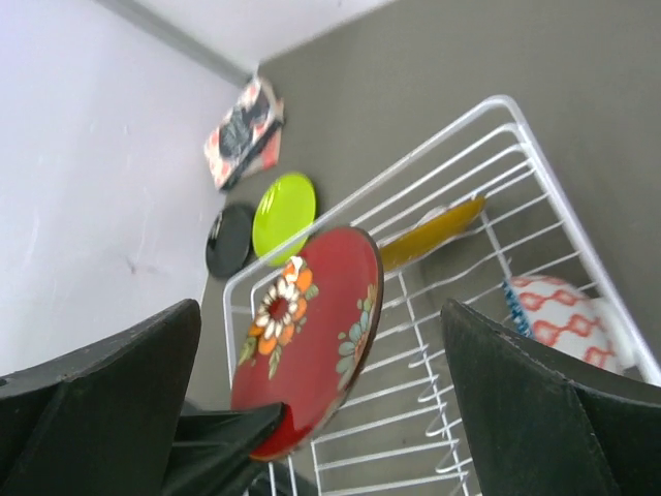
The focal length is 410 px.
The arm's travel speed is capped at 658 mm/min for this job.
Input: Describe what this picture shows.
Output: A black gripper holds a decorated red plate over a white wire rack on a grey-brown surface, with a few other colourful items nearby.
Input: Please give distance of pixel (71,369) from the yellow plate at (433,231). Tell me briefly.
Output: Approximately 29.4 centimeters.
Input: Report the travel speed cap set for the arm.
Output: The arm's travel speed is capped at 658 mm/min.
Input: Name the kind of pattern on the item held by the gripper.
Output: Flowers and leaves
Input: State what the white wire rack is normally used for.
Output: It is normally used for holding dishes while they drain and dry.
